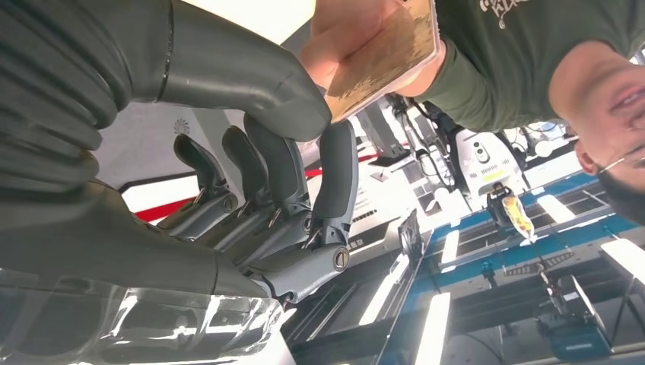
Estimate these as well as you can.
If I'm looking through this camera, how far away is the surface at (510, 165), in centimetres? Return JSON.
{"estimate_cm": 151.4}
